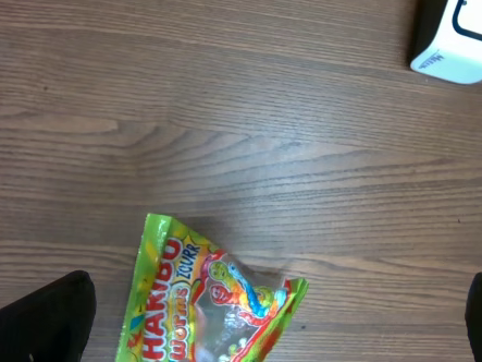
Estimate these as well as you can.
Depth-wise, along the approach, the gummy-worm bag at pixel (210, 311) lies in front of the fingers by 16.0 centimeters.
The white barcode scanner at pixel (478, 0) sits 37.4 centimeters from the gripper's fingertips.
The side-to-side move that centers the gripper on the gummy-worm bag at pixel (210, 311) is 5.9 centimeters to the left.
